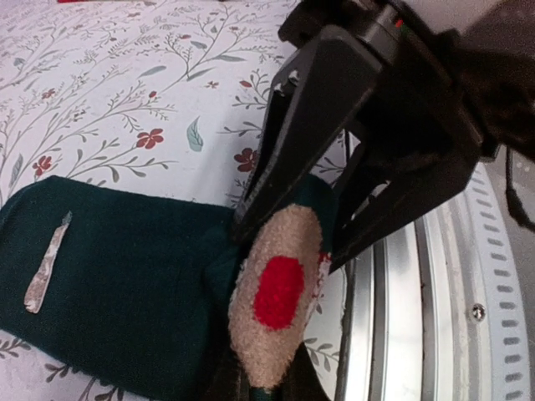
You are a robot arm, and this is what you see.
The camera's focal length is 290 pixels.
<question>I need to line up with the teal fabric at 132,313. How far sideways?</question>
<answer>Left 5.3 cm</answer>
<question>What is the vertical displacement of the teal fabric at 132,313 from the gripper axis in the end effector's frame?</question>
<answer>Up 0.3 cm</answer>
